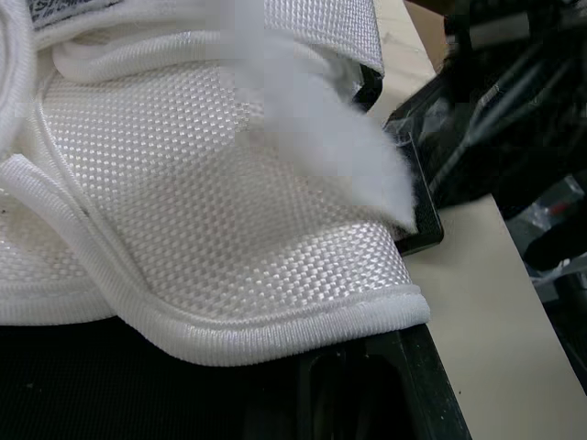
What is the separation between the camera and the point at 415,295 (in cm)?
6.2

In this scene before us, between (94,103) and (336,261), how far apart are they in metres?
0.06

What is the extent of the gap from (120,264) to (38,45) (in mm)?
54

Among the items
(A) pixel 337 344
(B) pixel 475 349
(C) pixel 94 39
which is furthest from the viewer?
(B) pixel 475 349

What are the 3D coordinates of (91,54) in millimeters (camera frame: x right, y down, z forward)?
(-43, -35, 76)

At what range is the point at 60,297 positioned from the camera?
0.227 ft

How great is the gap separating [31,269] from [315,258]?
56 mm

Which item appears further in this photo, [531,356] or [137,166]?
[531,356]

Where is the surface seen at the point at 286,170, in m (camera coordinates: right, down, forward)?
(-0.001, -0.009, 0.065)

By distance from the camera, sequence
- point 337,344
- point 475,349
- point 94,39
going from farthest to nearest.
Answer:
point 475,349
point 94,39
point 337,344

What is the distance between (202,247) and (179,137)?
0.84 inches

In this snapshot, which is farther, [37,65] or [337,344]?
[37,65]

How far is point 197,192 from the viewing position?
0.213 feet

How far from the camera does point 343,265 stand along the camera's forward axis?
61 mm

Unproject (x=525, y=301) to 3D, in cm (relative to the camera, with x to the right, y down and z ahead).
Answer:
(10.1, 3.5, 15.7)

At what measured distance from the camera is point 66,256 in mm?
71

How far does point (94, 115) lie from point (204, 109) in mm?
25

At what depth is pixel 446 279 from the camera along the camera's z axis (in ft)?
0.48

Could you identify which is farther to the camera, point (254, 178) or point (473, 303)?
point (473, 303)

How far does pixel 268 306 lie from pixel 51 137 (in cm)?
5.6

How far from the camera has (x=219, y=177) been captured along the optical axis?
6.5cm

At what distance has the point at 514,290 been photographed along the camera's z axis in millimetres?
158

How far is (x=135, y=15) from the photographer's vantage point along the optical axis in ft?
0.24
